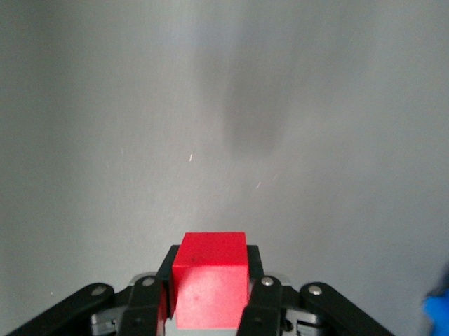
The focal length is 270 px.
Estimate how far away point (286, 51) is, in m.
0.22
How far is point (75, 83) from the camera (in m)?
0.23
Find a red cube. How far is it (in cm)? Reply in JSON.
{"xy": [210, 278], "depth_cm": 11.8}
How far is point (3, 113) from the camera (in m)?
0.23
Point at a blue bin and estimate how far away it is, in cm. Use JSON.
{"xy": [438, 311], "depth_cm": 26.9}
